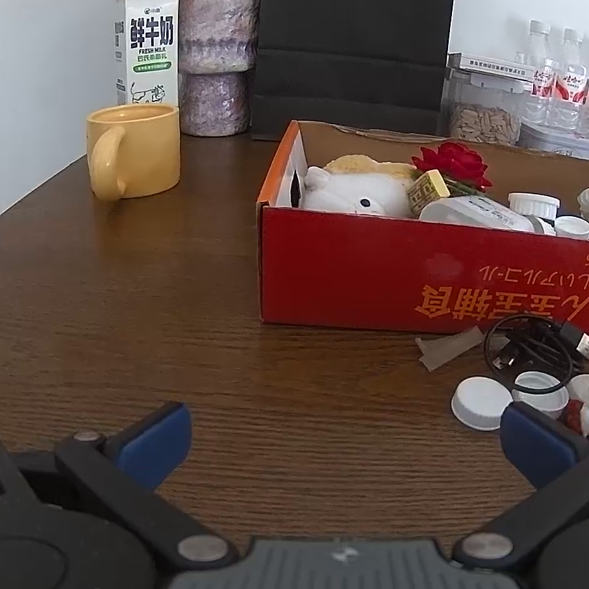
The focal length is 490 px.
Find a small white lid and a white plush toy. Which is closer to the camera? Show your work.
Small white lid: pixel (480, 399), depth ≈ 22.2 cm
White plush toy: pixel (354, 182), depth ≈ 32.3 cm
Depths: 22.2 < 32.3
Closer: small white lid
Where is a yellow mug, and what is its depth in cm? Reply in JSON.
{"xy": [130, 141], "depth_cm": 39.5}
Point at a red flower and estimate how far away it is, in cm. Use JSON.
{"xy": [455, 162], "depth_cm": 33.2}
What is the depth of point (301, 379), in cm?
23.8
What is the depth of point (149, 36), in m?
0.516
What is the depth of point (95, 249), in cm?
33.7
